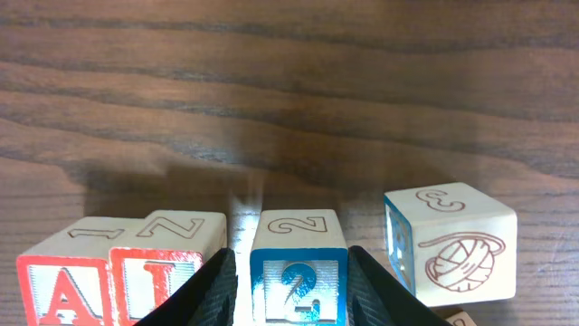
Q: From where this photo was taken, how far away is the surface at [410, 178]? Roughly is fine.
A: approximately 11 cm
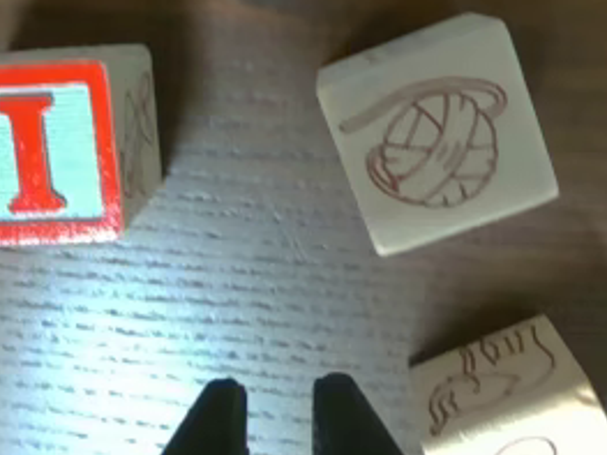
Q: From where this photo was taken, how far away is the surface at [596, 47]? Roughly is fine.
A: approximately 14 cm
